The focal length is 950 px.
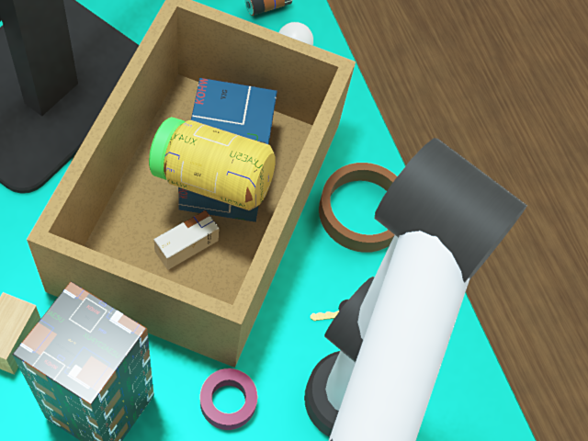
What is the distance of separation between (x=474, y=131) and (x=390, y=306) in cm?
149.4

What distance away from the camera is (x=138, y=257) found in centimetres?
94.9

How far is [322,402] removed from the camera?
869 millimetres

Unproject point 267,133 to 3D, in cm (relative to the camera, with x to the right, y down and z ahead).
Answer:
(-2.6, -8.7, 95.0)

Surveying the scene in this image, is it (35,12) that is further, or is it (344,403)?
(35,12)

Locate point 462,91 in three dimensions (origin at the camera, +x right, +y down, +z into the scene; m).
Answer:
(0.361, -0.277, 2.021)

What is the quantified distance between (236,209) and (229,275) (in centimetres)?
6.7

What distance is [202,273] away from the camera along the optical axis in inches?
37.33

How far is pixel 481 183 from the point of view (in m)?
0.54

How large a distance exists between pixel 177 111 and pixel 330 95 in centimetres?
19.6

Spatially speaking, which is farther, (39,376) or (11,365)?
(11,365)

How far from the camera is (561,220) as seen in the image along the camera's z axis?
1.90 metres

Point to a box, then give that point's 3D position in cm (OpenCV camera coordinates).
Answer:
[88, 367], at (-15.3, 11.0, 70.9)

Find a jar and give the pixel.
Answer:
[212, 163]

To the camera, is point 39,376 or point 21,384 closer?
point 39,376

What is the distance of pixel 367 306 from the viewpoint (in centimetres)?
67.9

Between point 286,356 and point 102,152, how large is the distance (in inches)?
10.35

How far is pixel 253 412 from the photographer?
882 mm

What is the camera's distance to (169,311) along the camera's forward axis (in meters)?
0.84
